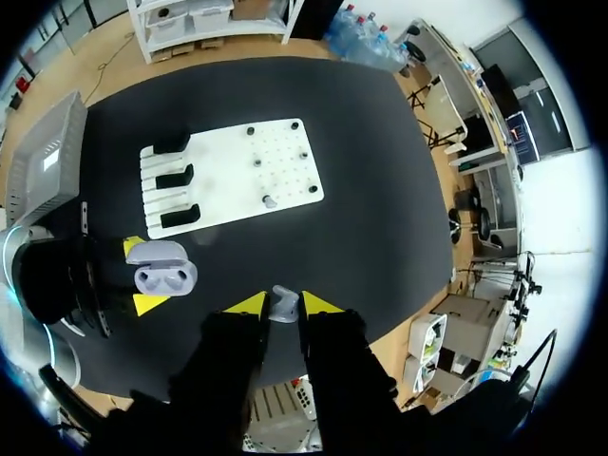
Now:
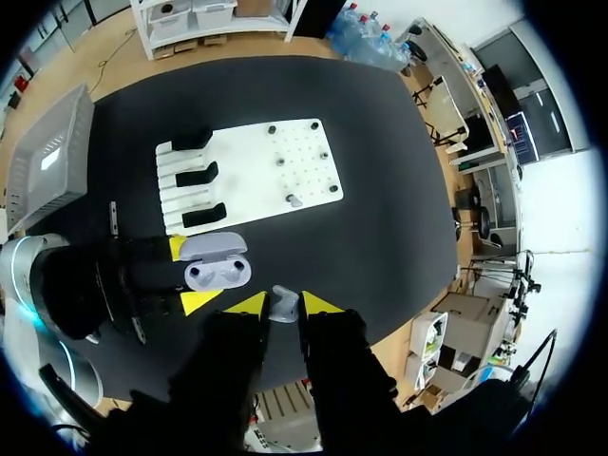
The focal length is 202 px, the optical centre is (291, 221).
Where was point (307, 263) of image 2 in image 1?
[285, 265]
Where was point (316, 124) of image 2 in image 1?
[297, 124]
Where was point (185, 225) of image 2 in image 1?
[163, 226]
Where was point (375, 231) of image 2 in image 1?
[360, 233]
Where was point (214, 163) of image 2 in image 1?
[190, 166]
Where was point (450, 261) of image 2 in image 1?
[446, 263]
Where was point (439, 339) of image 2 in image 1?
[438, 341]
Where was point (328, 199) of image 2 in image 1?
[307, 199]
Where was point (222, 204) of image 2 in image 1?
[197, 206]
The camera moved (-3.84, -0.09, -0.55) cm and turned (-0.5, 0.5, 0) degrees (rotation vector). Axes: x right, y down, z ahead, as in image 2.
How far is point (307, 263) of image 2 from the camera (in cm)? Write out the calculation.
Same point in image 1: (285, 265)
Lens distortion: small
Corrected for the turn = (285, 265) rotated by (0.5, -0.5, 0) degrees = (283, 263)
Shift in x = 283 - 307 = -24 px
Pixels from centre = 283 - 291 = -8 px
Depth = (focal length * move right - pixels from centre * move ahead) / shift = (202 * (-3.84) - (-8) * (-0.55)) / (-24) = (-775.68 - 4.4) / (-24) = -780.08 / (-24) = 32.5 cm
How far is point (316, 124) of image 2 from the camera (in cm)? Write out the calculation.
Same point in image 1: (297, 124)
Lens distortion: too large to triangulate
Depth by eye ~ 32.7 cm
